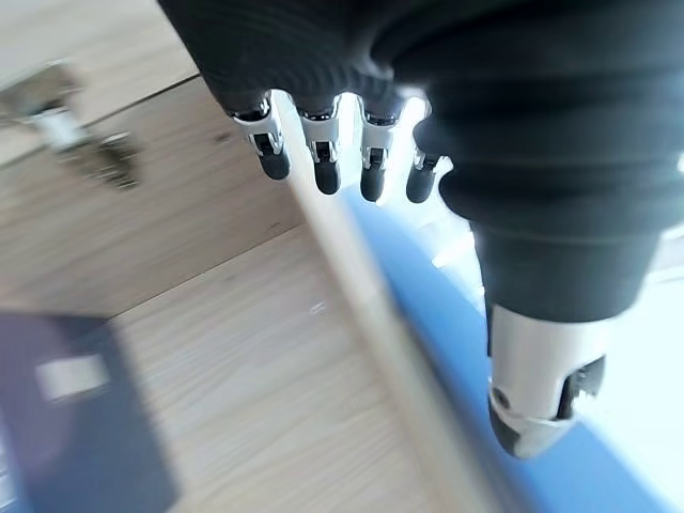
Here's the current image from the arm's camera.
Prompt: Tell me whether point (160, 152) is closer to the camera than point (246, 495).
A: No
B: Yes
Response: B

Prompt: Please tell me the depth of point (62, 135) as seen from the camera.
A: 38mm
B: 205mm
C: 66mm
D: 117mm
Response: B

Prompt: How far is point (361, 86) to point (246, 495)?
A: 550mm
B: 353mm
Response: A

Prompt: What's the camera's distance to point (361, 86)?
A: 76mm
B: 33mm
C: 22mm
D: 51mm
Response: A

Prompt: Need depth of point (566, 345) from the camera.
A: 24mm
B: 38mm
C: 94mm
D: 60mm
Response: D

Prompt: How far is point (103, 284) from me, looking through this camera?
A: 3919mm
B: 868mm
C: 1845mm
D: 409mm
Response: D

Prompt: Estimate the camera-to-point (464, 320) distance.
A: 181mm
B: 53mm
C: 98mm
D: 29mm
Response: A

